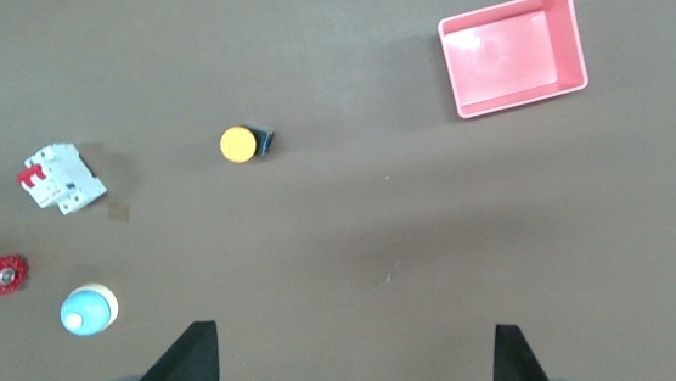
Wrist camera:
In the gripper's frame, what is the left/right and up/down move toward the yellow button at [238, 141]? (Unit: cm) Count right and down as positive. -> (-14.6, -4.6)
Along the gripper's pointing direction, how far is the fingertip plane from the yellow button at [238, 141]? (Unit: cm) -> 33.7
